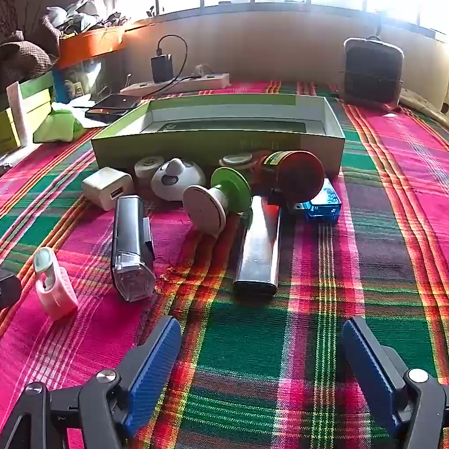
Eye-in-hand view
Were this image turned on its side counterclockwise, would the white charger be shown above or below the silver bar?

below

To avoid crossing, the arm entering from the image's right edge should take which object, the white charger or the silver bar?

the silver bar

Starting at the middle of the photo, does the path to the blue gadget head away from or towards the left border?

away from

In the horizontal range covered by the blue gadget and the green spool, is the green spool at the left or right end?

left

